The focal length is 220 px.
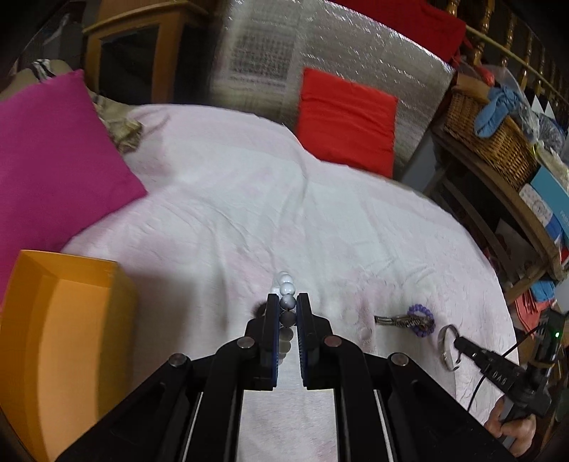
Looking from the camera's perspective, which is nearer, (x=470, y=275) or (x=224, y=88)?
(x=470, y=275)

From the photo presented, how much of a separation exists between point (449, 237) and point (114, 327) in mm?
713

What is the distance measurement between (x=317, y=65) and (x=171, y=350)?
0.936 m

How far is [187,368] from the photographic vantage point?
0.195 ft

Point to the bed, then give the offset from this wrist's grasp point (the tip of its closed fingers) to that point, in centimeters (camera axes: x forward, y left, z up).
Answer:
(249,220), offset (20.7, 5.4, 7.2)

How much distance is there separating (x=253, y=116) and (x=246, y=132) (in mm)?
105

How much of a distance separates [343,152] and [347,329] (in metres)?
0.590

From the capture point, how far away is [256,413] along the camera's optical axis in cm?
16.1

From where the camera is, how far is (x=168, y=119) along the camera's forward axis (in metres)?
0.395

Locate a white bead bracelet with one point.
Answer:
(286, 284)

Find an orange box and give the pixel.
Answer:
[64, 327]

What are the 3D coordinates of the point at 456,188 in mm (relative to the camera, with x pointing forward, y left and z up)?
(832, -879, 283)

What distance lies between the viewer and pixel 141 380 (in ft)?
0.484

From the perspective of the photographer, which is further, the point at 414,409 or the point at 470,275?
the point at 470,275

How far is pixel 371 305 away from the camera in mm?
275

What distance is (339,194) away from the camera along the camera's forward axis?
46.5 cm

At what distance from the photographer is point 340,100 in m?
0.648

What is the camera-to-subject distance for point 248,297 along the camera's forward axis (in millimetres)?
244

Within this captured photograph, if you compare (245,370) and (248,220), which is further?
(248,220)

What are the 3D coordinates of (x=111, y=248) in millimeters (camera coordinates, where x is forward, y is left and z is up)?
(235, 243, -6)
